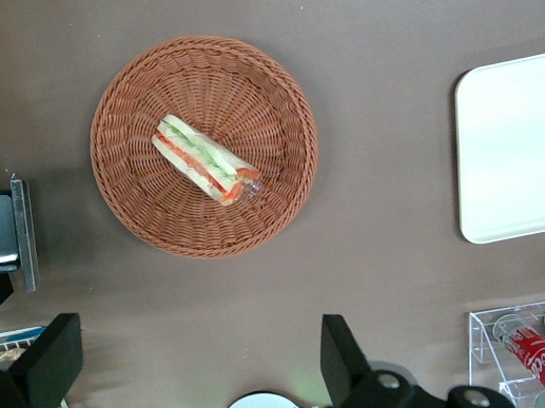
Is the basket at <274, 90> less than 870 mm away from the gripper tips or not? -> Yes.
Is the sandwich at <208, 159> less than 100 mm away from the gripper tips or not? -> No.
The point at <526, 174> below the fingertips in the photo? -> No.
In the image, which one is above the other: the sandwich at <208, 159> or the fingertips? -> The sandwich at <208, 159>.
